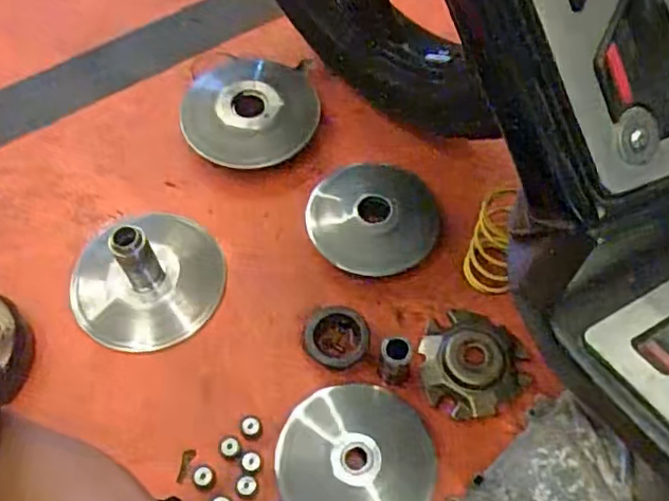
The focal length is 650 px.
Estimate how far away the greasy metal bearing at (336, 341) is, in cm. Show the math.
Edges: (302, 336), (371, 336)
Physical span: about 7.3 cm
Span in pixels = 371 - 302 = 69 px
Depth = focal length * physical span / span in pixels = 650 * 7.3 / 69 = 68.8 cm
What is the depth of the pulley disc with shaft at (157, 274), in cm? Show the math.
Edges: (69, 283), (226, 283)
Physical span: about 18.2 cm
Span in pixels = 226 - 69 = 157 px
Depth = focal length * physical span / span in pixels = 650 * 18.2 / 157 = 75.4 cm
